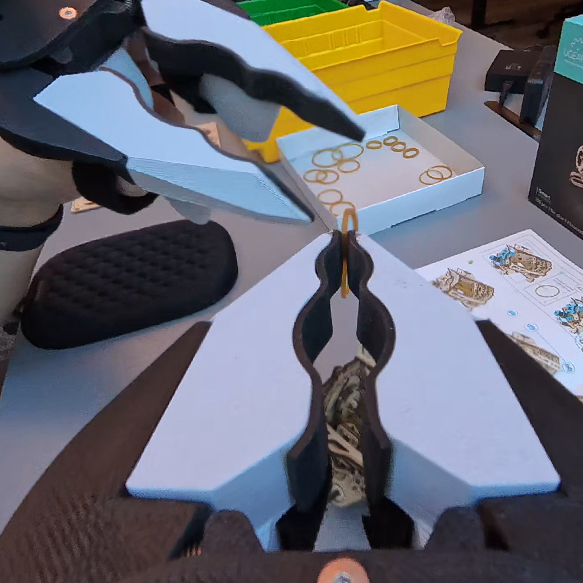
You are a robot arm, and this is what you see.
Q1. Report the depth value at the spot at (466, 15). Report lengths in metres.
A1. 3.139

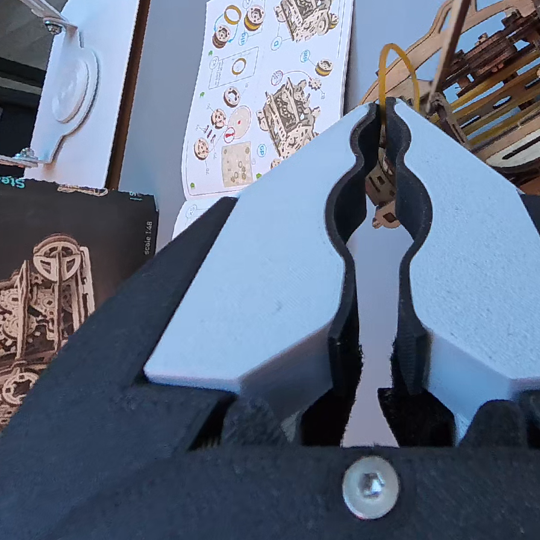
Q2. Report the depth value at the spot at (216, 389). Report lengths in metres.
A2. 0.073

